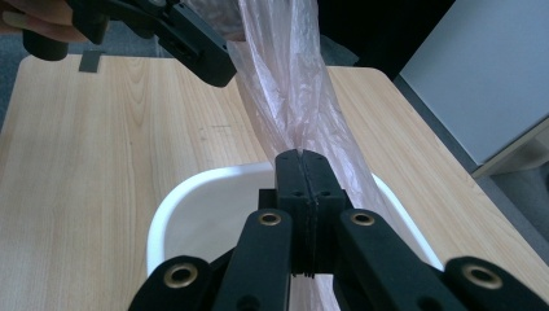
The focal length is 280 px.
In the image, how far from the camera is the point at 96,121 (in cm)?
31.9

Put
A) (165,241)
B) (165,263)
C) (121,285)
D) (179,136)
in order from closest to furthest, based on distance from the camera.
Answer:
(165,263)
(165,241)
(121,285)
(179,136)

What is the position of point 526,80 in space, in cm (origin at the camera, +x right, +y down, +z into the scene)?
(107.3, -31.9, 118.3)

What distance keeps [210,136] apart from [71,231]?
0.560ft

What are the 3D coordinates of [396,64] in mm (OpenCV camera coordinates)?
(649, -483, 1469)

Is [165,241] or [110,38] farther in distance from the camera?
[110,38]

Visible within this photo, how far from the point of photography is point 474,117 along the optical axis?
1382mm

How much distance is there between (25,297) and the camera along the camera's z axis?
207mm

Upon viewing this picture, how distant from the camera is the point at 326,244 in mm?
80

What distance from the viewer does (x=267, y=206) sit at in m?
0.087

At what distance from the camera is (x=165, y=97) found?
1.220ft

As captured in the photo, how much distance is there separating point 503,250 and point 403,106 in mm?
273

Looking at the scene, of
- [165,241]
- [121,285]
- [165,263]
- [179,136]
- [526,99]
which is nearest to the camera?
[165,263]

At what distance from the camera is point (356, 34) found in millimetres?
1495

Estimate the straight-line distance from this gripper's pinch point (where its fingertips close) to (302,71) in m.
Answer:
0.060

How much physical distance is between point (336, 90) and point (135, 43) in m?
1.209

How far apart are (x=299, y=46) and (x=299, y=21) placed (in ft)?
0.049

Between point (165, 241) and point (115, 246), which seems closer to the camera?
point (165, 241)

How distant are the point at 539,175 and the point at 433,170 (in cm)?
173.9

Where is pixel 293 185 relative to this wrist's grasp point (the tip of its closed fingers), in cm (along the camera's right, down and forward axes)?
(-0.3, 0.1, -2.7)

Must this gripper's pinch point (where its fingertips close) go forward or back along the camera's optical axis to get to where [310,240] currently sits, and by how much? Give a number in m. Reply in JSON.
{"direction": "back", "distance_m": 0.032}

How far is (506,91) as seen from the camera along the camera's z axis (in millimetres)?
1248

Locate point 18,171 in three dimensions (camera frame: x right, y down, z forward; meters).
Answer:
(-0.239, 0.015, 0.262)

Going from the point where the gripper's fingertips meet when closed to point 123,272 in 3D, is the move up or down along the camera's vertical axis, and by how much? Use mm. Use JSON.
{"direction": "down", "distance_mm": 89}

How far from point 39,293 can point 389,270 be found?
0.871 feet

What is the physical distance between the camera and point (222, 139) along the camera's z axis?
0.354 meters

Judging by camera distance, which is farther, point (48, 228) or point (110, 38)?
point (110, 38)
